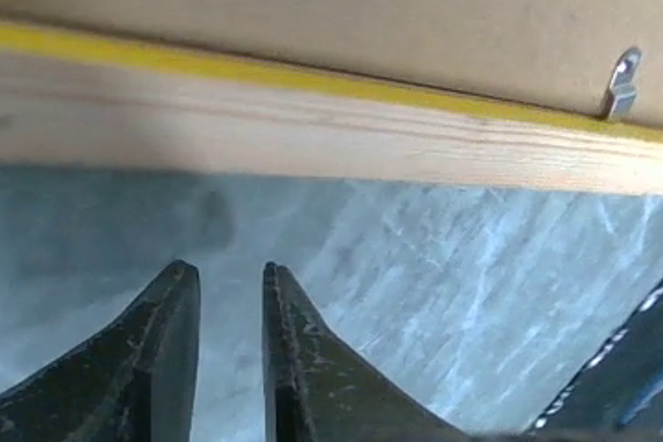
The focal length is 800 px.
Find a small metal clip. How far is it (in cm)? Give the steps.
Position in the image: (617, 93)
Edges: (614, 120), (632, 49)
Apparent span = sqrt((632 - 614)^2 + (120 - 49)^2) = 73 px
Real span ≈ 1.7 cm
Distance = focal length * real span / apparent span = 800 * 1.7 / 73 = 18.6 cm
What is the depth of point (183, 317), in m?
0.126
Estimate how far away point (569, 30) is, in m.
0.163
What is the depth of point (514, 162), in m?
0.165
